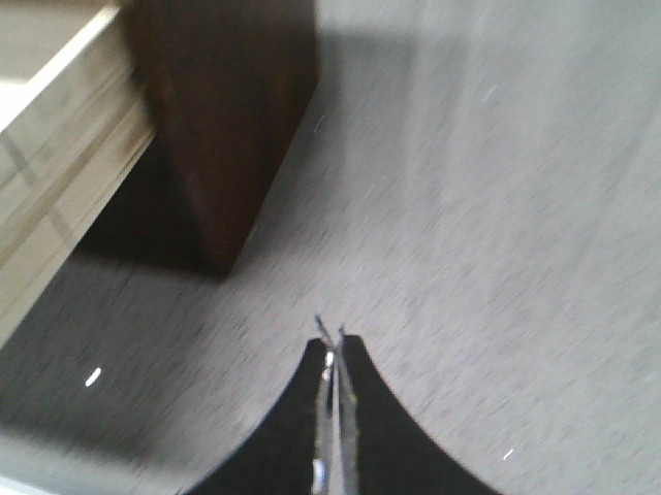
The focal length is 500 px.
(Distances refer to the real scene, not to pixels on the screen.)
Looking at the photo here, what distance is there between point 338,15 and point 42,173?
18.29 inches

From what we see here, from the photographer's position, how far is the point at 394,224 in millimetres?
365

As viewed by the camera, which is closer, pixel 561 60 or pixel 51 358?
pixel 51 358

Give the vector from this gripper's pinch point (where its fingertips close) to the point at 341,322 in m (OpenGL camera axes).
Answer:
(0.004, -0.021, -0.195)

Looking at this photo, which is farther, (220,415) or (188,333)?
(188,333)

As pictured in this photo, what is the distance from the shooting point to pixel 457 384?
28.3 cm

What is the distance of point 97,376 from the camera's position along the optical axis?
29.6 cm

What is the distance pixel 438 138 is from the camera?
428 mm

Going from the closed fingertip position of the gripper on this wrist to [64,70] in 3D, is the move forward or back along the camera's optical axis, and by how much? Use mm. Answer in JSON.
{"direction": "forward", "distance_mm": 72}

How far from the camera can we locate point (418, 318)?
0.312 meters

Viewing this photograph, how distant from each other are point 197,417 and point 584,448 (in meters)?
0.202

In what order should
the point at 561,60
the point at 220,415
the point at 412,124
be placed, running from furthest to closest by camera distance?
the point at 561,60 → the point at 412,124 → the point at 220,415

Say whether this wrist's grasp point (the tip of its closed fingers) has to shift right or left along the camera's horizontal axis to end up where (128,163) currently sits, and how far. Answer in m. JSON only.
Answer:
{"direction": "left", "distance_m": 0.097}

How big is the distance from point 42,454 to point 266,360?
12.5 centimetres

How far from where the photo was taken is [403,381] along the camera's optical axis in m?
0.286

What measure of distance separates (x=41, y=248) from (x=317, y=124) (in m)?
0.290

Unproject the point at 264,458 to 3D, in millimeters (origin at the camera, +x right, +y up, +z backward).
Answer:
(-10, -31, -70)

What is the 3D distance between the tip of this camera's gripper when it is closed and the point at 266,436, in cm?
4.3

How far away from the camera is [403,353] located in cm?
29.7

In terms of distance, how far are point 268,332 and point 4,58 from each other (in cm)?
21.4

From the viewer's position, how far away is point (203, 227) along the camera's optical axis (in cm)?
30.3

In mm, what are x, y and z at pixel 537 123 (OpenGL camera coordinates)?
(174, 97, -436)

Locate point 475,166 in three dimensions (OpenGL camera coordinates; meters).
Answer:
(0.112, 0.056, -0.403)

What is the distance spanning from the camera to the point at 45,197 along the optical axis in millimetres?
193

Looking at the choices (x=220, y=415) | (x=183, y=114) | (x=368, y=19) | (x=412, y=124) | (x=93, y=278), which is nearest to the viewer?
(x=183, y=114)

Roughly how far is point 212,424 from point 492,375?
0.157m

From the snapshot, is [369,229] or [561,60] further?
[561,60]
